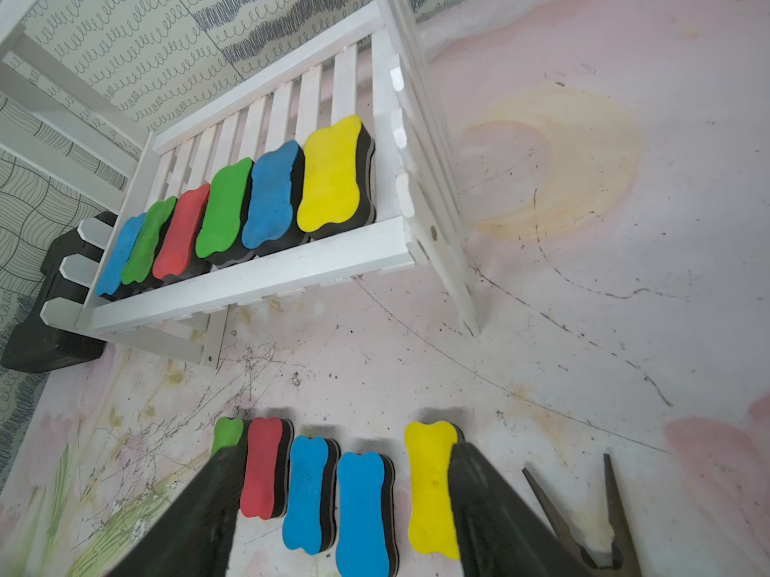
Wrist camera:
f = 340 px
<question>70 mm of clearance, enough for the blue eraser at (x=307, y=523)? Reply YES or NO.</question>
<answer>YES</answer>
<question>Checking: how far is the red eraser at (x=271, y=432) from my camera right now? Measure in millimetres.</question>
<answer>294 mm</answer>
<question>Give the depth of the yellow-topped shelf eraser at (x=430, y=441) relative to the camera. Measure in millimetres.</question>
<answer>228 mm</answer>
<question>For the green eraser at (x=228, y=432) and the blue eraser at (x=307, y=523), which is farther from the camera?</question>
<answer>The green eraser</answer>
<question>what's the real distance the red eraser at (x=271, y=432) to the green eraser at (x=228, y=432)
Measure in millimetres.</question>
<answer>51 mm</answer>
